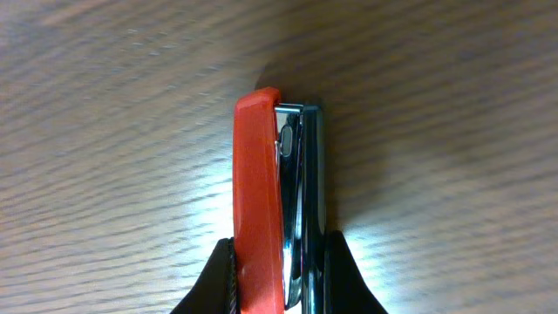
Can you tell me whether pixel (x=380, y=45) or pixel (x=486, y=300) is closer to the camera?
pixel (x=380, y=45)
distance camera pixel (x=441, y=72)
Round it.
around 8 cm
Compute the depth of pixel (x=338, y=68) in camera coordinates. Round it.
around 8 cm
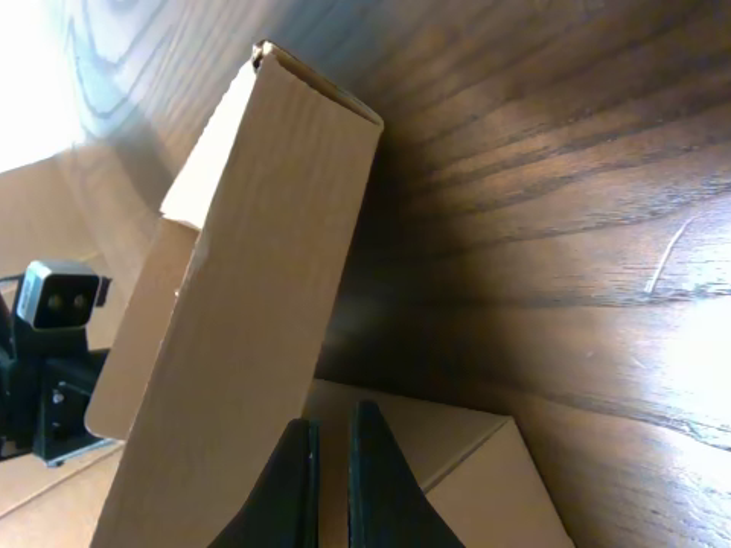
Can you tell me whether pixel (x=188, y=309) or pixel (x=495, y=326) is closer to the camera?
pixel (x=188, y=309)
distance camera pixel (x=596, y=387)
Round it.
around 13 cm
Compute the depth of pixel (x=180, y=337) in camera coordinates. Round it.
around 10 cm
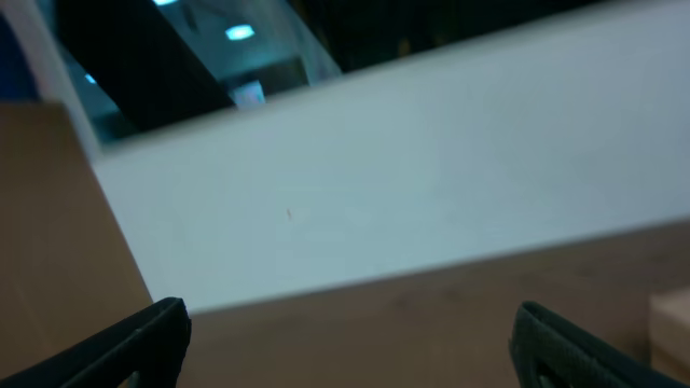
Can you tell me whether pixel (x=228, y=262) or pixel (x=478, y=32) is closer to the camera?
pixel (x=478, y=32)
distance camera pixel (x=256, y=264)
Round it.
around 70 cm
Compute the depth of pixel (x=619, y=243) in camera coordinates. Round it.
around 57 cm
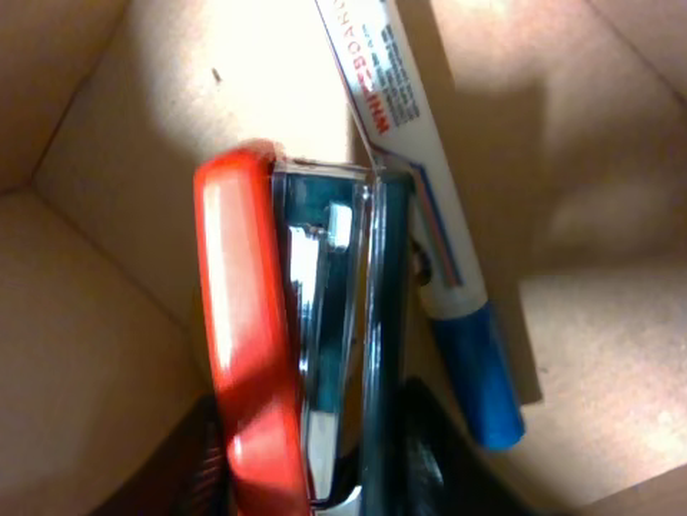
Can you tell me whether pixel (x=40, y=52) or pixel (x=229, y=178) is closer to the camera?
pixel (x=229, y=178)
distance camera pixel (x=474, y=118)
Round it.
around 10 cm
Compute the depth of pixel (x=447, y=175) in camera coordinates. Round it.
around 10 cm
